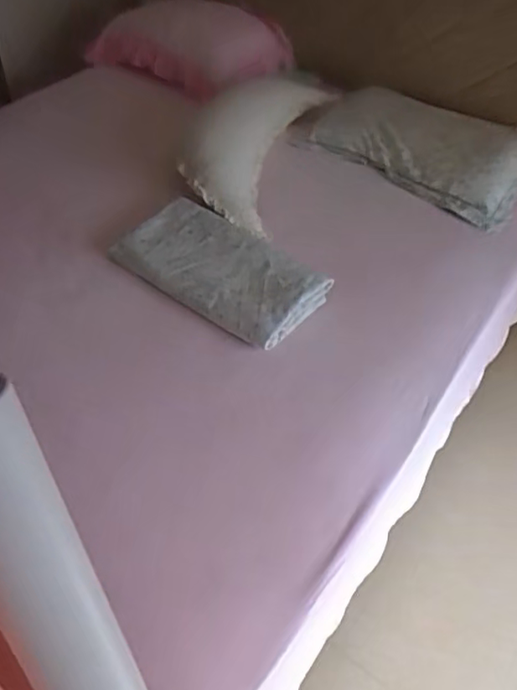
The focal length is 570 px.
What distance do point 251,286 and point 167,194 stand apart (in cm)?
53.3

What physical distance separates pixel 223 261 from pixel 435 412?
611 mm

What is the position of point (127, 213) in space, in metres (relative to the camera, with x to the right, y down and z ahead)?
(-0.414, -0.417, 1.790)

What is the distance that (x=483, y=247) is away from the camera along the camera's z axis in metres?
1.636

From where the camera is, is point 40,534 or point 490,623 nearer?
point 40,534

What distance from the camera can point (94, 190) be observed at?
183.2 cm

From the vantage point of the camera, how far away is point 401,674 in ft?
4.198

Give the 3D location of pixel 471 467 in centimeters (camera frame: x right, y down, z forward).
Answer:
(58.7, 33.7, 159.6)

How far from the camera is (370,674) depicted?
1271 mm

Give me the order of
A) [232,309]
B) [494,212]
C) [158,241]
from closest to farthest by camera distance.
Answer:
[232,309], [158,241], [494,212]

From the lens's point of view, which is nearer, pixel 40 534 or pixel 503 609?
pixel 40 534

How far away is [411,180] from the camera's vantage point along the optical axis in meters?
1.722

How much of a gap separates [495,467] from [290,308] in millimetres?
796

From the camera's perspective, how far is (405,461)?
1.171 meters

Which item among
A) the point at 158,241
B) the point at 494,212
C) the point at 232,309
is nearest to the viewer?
the point at 232,309

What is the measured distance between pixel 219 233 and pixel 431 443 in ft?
2.361

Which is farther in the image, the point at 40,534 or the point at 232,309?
the point at 232,309

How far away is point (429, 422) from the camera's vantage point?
125.1cm

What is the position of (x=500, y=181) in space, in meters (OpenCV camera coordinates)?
(0.729, -0.493, 1.738)

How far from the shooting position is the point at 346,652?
4.205ft

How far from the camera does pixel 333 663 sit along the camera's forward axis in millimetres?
1259

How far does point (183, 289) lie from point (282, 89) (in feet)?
2.844

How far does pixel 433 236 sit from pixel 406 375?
0.505 metres
